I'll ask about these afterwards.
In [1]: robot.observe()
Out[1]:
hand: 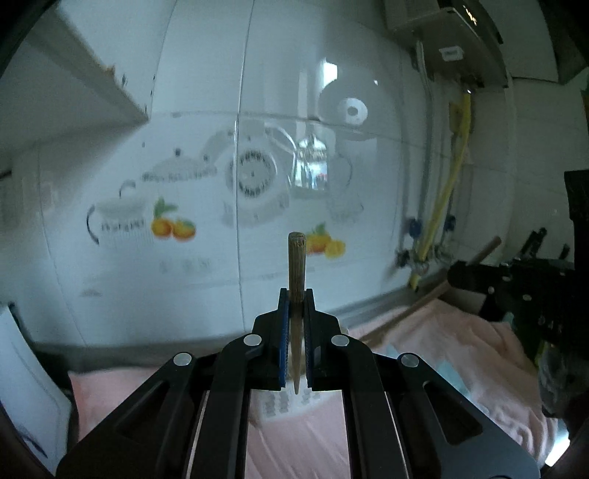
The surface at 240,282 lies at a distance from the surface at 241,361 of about 30 centimeters.
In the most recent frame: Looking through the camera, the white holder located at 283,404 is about 28 centimeters away.
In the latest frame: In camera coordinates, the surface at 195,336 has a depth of 35 centimeters.
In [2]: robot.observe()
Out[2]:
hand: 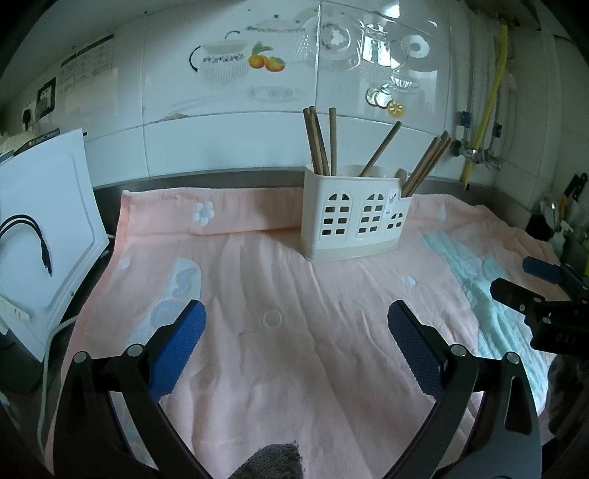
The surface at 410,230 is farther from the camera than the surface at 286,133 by 9 centimeters.
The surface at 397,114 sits 40 centimeters from the camera.
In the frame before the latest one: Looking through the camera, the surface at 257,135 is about 29 centimeters away.
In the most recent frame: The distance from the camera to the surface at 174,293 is 29 centimeters.
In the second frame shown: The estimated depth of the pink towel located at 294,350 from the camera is 23 centimeters.
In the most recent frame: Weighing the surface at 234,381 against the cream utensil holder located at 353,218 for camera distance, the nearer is the surface at 234,381.
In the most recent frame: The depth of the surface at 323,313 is 28 centimeters.
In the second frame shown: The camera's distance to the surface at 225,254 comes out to 37 centimeters.
